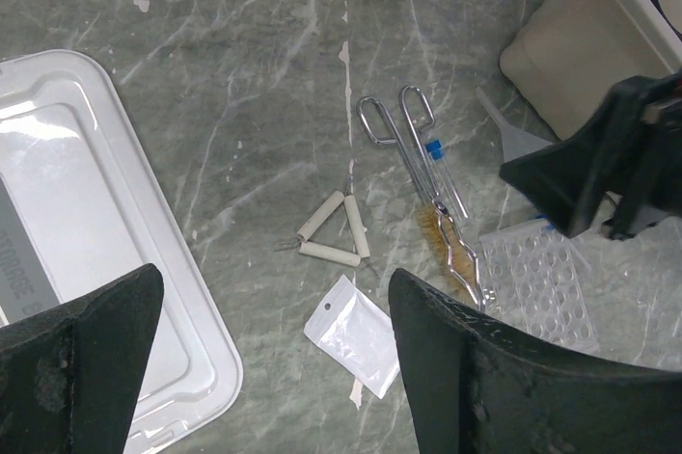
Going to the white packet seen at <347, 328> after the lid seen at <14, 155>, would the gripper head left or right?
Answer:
right
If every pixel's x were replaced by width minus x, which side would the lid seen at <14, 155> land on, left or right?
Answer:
right
